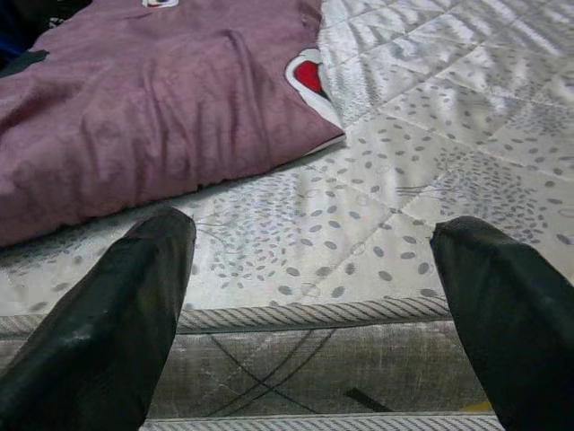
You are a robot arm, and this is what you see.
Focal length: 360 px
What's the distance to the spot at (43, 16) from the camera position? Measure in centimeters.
97.8
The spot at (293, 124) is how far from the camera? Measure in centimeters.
28.8
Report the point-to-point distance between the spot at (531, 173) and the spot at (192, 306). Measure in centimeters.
25.2
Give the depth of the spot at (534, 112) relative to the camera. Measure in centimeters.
32.5
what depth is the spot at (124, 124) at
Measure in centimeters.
24.2
